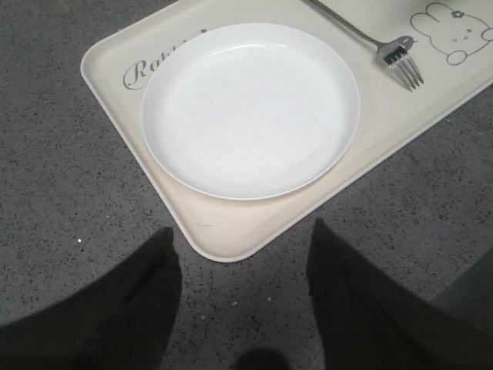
The width of the white plate located at x=250, y=108 is 184 millimeters.
Depth-wise, of the tray located at x=226, y=230 and the white plate located at x=250, y=108, the nearer is the tray.
From the viewpoint of this photo, the fork located at x=393, y=52 is 341 millimeters away.
